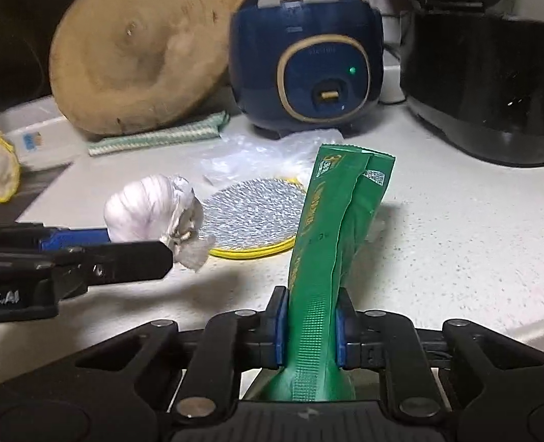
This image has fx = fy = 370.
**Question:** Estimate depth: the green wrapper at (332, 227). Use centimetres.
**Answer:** Around 14.4 cm.

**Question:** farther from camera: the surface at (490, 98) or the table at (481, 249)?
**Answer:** The more distant is the surface at (490, 98).

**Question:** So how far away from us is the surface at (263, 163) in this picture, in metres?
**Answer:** It's roughly 0.383 m from the lens.

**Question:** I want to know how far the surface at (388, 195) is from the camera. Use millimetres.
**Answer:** Looks like 335 mm.

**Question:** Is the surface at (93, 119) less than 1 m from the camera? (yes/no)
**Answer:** yes

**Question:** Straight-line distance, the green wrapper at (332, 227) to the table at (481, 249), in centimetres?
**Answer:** My estimate is 16.4 cm.

